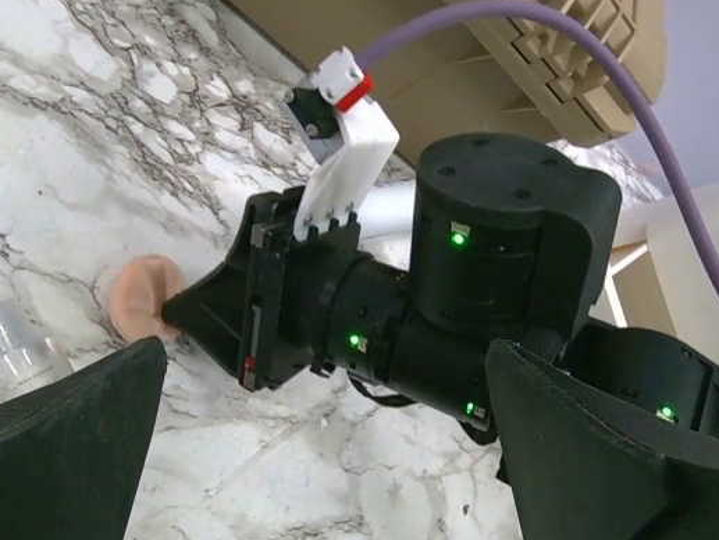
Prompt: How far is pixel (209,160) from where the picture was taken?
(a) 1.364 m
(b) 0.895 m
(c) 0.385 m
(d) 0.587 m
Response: c

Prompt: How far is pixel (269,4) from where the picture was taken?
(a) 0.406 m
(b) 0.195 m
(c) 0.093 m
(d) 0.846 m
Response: a

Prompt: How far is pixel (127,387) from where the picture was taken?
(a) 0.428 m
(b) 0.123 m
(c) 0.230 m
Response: b

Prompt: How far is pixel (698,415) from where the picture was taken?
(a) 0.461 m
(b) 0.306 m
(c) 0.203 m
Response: c

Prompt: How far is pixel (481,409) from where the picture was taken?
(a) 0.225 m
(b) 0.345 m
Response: a

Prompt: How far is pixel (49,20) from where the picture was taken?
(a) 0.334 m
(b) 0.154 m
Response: a

